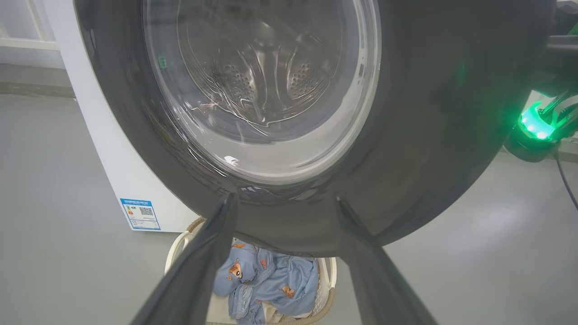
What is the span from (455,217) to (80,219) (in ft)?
3.788

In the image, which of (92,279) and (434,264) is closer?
(92,279)

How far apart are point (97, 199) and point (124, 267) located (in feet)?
0.813

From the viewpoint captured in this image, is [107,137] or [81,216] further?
[81,216]

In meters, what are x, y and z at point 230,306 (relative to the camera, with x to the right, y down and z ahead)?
(-0.113, 0.291, 0.432)

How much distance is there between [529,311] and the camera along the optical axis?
529 millimetres

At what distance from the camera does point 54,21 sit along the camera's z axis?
10.81 inches

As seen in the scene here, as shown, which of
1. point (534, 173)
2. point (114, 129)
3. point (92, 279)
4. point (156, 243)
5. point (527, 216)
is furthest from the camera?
point (534, 173)

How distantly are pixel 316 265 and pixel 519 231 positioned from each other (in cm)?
86.4

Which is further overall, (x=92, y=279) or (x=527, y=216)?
(x=527, y=216)

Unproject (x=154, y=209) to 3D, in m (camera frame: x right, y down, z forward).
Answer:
(-0.293, 0.113, 0.483)

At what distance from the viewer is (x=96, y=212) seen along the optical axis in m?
0.563

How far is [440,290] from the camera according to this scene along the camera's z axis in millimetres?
548

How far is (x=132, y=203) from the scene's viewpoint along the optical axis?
469mm

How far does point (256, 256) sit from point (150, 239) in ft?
0.963

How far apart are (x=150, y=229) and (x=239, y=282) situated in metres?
0.262

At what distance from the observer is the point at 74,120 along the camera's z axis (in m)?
0.889

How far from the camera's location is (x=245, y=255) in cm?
40.8

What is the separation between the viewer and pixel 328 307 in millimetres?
359

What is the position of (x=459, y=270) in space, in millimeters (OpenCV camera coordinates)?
(479, 314, 607)

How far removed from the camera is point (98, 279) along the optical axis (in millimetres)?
441

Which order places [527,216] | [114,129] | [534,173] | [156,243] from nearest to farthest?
1. [114,129]
2. [156,243]
3. [527,216]
4. [534,173]

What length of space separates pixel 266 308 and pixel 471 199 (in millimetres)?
933
